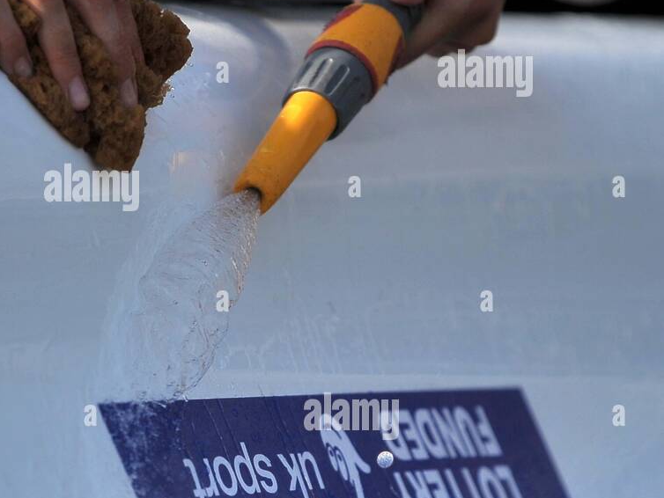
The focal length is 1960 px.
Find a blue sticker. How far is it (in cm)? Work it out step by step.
Pixel: (344, 465)
Opposite edges: (118, 451), (557, 479)
Apparent size = √((557 - 118)² + (479 - 451)²) = 440 px
True size ≈ 19.5 cm
Distance from the camera = focal length × true size / apparent size = 1960 × 19.5 / 440 = 86.9 cm
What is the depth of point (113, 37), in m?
0.766
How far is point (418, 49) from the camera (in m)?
0.948
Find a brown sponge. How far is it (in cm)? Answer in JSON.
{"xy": [99, 74], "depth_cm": 76.6}
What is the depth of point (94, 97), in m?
0.767
